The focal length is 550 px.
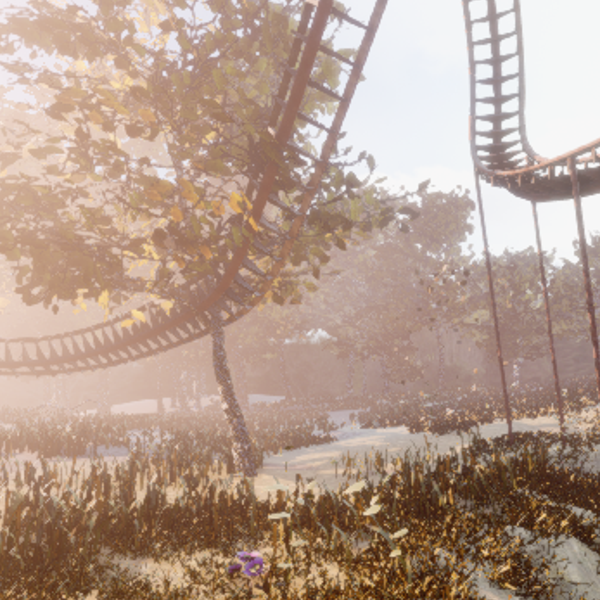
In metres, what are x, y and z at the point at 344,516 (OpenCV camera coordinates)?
(1.15, 5.53, 13.32)

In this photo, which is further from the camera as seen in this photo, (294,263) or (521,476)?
(294,263)

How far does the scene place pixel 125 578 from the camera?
941cm

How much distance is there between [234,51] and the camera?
71.1ft

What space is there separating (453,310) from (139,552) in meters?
64.9

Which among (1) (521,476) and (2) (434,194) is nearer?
(1) (521,476)

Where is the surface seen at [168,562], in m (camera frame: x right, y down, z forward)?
(-2.58, 5.24, 10.61)

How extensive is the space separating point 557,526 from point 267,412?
175ft

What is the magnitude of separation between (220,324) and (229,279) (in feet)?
10.3

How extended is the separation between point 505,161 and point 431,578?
64.8ft

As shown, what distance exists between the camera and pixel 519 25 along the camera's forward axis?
25028 millimetres

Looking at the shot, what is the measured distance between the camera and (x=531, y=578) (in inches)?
348

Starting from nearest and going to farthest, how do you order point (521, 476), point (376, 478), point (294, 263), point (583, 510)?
point (583, 510)
point (521, 476)
point (376, 478)
point (294, 263)

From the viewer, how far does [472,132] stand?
24787 mm

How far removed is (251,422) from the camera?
51.5 meters

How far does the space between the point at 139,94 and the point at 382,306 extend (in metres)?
62.4

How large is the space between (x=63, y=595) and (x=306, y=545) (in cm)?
458

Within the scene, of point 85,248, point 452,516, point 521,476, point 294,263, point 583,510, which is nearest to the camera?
point 452,516

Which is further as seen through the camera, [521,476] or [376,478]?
[376,478]

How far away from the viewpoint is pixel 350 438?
35.1 m

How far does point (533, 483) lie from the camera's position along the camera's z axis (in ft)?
41.3

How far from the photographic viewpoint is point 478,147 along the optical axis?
2486cm

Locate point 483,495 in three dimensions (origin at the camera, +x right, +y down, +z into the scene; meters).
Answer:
(4.56, 4.86, 12.68)
